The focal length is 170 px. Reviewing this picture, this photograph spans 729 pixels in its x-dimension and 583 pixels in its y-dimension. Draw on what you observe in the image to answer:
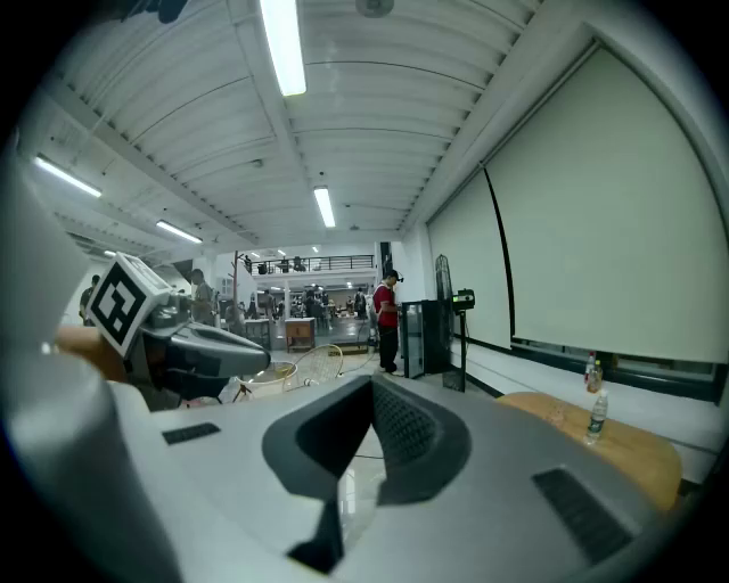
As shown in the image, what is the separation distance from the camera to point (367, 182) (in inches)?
95.10

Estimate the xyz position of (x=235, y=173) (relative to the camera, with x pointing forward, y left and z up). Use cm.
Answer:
(174.1, 185.3, 162.6)

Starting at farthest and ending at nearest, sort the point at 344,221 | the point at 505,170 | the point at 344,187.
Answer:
the point at 344,221 → the point at 344,187 → the point at 505,170

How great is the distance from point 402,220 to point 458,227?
177.1 cm

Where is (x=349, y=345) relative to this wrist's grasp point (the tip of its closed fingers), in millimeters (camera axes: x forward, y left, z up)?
(3460, 436, -1097)

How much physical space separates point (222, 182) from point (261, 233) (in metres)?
1.843

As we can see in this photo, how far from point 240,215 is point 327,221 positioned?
1776mm

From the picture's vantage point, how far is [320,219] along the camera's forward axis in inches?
133.61

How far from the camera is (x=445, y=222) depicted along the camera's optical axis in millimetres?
2564

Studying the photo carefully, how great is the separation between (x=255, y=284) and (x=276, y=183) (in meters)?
2.667

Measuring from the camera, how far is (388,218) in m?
3.630

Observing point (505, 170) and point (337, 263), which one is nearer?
point (505, 170)

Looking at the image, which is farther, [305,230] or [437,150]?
[305,230]

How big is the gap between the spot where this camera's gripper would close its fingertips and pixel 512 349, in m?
2.041

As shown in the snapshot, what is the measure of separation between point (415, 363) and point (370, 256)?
3158mm

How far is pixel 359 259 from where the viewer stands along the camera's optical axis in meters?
4.588

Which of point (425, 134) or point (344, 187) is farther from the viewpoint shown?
point (344, 187)

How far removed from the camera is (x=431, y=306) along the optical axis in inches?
88.96

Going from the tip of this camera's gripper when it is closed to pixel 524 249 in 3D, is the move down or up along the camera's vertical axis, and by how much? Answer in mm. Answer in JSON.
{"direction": "up", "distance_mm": 431}

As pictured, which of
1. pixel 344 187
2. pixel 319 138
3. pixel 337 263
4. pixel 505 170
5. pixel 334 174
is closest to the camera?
pixel 505 170

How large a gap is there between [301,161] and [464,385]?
301.1cm

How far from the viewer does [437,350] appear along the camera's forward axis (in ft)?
7.400

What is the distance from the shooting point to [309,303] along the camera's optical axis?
13.164ft

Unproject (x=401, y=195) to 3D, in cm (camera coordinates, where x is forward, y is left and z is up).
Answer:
(280.1, -55.8, 170.8)

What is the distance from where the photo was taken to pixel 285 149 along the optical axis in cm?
146.6

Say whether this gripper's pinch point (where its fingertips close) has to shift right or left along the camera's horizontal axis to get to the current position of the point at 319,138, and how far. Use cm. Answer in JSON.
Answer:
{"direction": "left", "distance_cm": 55.4}

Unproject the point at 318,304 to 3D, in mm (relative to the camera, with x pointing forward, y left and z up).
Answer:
(4045, 1239, -312)
